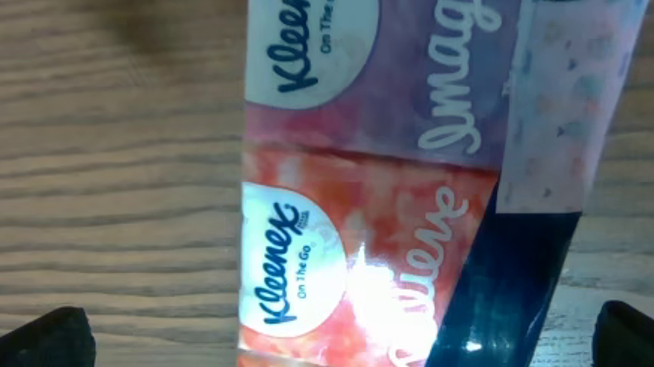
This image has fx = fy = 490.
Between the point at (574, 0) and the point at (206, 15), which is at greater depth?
the point at (206, 15)
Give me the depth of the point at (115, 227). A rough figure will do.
0.18 m
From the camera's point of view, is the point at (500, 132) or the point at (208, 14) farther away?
the point at (208, 14)
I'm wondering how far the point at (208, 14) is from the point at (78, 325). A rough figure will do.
0.10 m
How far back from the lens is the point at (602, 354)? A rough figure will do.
0.09 m
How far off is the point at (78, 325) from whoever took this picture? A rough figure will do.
0.09 m
